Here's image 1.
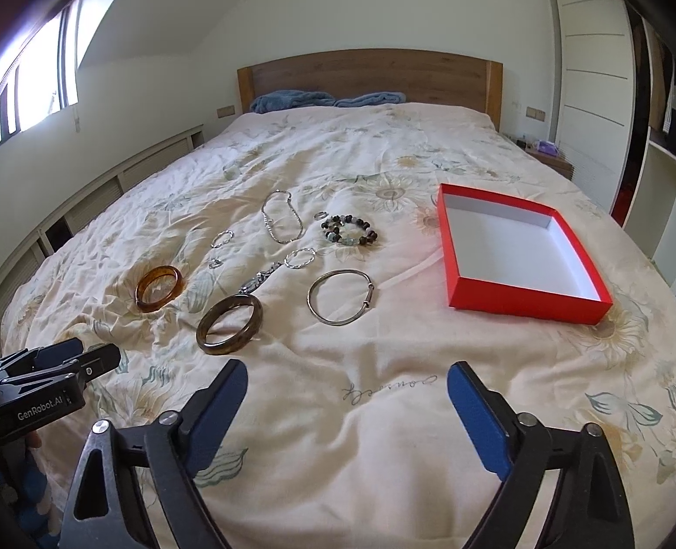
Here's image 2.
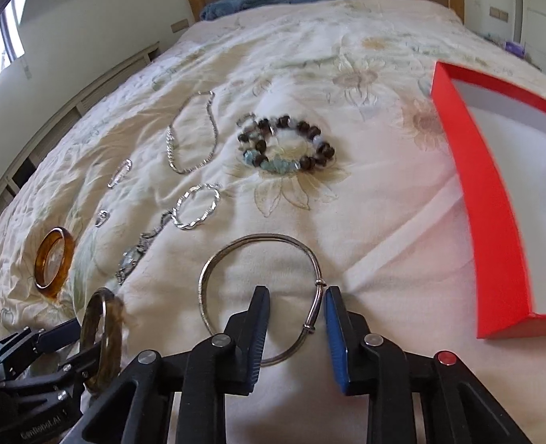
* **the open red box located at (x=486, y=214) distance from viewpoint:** 0.08 meters
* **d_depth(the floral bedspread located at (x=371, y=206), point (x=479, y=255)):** 0.05 meters
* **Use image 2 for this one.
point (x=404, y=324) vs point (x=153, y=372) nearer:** point (x=153, y=372)
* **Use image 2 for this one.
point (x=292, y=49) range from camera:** 0.36 meters
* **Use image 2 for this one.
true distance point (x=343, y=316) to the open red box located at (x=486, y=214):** 0.08 meters
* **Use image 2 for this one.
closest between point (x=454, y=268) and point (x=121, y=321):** point (x=454, y=268)
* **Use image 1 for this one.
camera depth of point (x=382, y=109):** 1.17 meters
